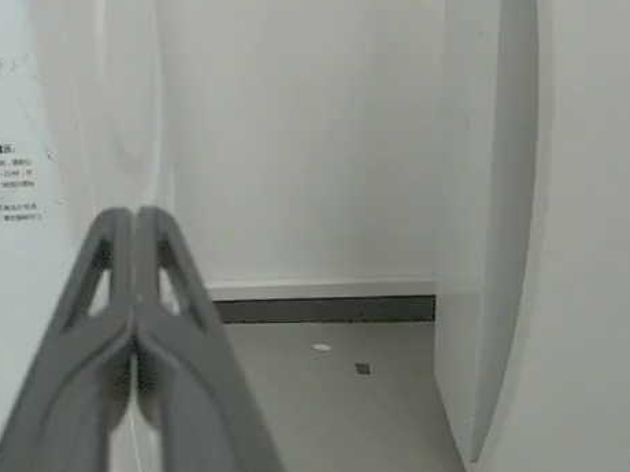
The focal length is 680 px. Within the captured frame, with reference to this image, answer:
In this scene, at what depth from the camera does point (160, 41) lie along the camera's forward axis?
0.813 m

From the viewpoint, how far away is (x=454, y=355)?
2.540 feet

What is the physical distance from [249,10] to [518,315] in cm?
45.3

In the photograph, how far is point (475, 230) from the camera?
657 mm

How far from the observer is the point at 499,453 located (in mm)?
696

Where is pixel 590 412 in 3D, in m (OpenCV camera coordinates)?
(0.224, 0.148, 0.662)

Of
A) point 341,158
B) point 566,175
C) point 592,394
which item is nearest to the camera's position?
point 566,175

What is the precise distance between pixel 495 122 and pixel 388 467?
41.9 cm

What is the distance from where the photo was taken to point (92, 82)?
1.377 ft

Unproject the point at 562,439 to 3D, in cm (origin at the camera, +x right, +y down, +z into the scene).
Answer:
(20.7, 17.8, 68.1)

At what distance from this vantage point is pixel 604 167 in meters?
0.542

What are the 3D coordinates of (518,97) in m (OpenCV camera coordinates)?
(0.146, -0.104, 0.556)

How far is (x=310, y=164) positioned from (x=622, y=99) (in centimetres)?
44.2

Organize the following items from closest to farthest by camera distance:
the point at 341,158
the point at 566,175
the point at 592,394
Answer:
the point at 566,175 → the point at 592,394 → the point at 341,158

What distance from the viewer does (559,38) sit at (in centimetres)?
49.9

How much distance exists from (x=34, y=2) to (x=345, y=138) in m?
0.613

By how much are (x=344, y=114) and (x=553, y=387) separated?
1.305ft

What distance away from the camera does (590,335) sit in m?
0.616

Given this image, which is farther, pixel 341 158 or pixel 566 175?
pixel 341 158

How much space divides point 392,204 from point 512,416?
0.347 metres

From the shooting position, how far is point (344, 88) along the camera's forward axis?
86.5 centimetres
